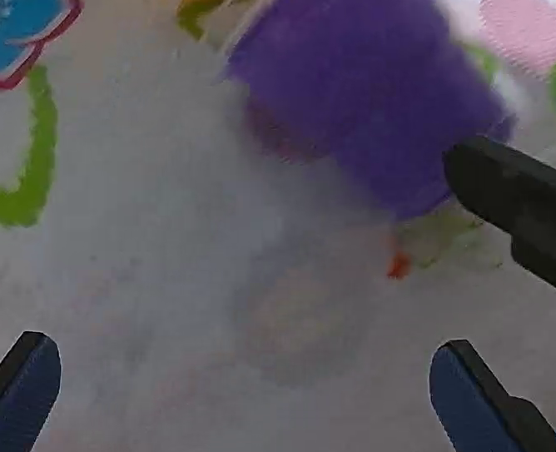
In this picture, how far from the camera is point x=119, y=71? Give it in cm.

Close to 17.7 cm.

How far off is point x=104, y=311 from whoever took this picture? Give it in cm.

That's 15.4 cm.

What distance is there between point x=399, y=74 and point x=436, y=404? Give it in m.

Looks like 0.085 m.

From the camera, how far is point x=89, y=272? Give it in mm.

It's 157 mm away.

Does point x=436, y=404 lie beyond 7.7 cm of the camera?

Yes.

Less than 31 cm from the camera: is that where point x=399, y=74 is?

Yes.

